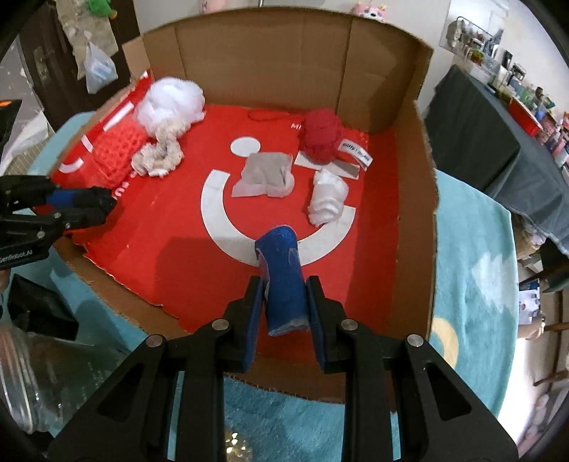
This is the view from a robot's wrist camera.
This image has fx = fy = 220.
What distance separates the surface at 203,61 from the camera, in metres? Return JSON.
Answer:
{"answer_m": 0.205}
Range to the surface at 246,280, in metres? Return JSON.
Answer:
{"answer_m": 0.151}
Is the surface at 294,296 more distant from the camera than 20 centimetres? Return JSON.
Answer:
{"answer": false}
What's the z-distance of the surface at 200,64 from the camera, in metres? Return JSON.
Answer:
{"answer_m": 0.209}
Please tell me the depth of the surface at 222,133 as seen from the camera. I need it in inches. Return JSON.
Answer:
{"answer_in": 9.0}
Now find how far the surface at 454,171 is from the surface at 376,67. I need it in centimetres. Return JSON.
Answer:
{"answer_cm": 65.4}
